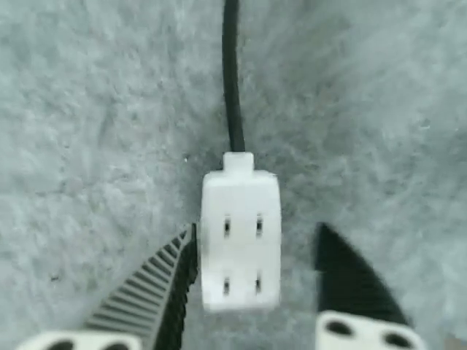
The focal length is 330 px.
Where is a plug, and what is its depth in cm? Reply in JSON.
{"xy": [241, 230], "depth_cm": 12.1}
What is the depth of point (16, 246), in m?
0.131
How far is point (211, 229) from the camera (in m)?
0.120
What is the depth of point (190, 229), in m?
0.117
